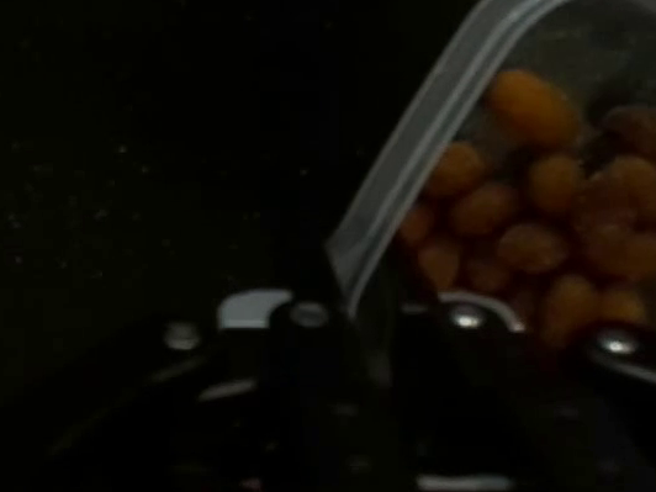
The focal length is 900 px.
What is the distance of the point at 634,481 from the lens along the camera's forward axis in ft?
0.314

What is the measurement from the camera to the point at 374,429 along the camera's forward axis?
100mm

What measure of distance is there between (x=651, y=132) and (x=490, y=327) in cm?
8.1

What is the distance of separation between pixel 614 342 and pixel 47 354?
131 mm

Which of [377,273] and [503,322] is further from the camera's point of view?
[377,273]

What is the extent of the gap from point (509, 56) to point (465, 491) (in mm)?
109

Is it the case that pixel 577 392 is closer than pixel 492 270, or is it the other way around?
pixel 577 392

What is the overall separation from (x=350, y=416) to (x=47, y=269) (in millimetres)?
120

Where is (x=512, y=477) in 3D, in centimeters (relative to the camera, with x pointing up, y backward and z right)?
(-2.4, -10.3, 1.9)

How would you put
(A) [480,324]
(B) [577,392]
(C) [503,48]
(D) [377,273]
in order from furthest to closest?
(C) [503,48], (D) [377,273], (A) [480,324], (B) [577,392]

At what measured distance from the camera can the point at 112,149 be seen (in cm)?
19.1

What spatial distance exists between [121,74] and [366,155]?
0.181 feet

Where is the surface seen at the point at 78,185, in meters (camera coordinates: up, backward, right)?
(0.013, -0.193, -0.055)

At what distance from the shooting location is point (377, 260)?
0.160m

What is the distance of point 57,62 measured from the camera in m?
0.182

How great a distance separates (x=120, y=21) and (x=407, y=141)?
6.4cm

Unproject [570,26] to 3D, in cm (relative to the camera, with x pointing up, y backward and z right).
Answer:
(4.4, -18.9, 4.7)

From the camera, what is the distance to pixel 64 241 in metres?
0.198

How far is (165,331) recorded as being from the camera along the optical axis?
0.120 m

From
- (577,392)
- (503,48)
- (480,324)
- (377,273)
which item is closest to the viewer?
(577,392)

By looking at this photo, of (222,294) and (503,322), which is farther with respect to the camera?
(222,294)

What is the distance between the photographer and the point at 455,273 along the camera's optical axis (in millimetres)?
198

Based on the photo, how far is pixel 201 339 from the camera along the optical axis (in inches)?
4.75
